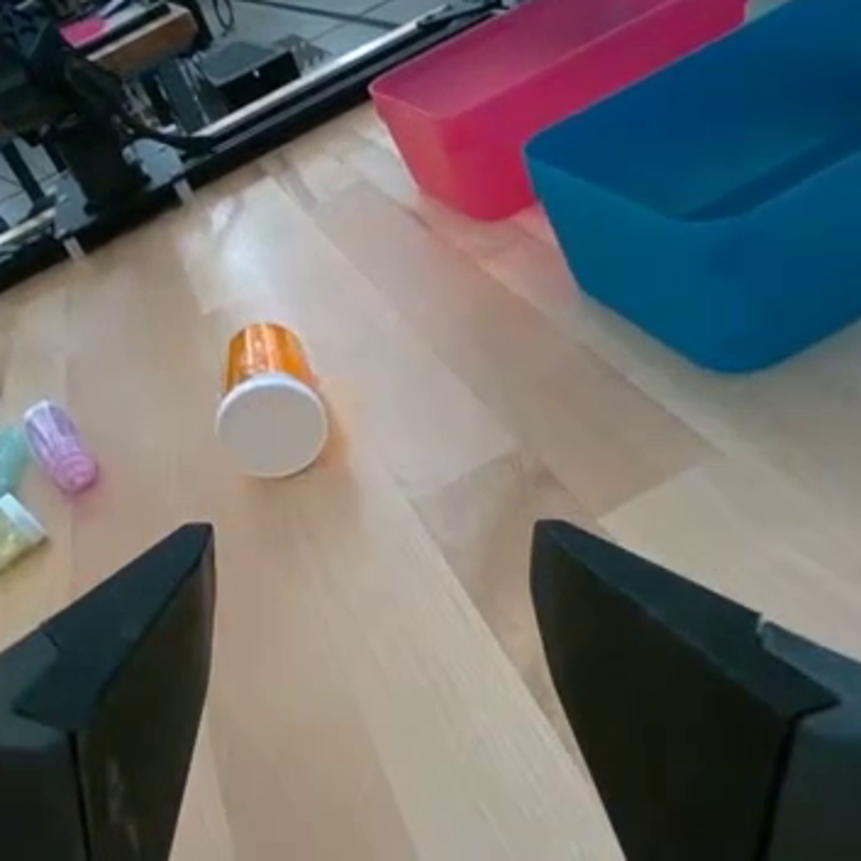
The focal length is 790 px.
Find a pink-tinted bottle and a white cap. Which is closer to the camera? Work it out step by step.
Pink-tinted bottle: at (67, 462), depth ≈ 39.1 cm
White cap: at (274, 430), depth ≈ 32.1 cm
Depths: 32.1 < 39.1
Answer: white cap
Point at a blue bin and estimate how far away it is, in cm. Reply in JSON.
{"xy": [713, 242], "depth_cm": 24.5}
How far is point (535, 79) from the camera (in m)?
0.395
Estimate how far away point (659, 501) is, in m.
0.253
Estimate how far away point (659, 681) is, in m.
0.075
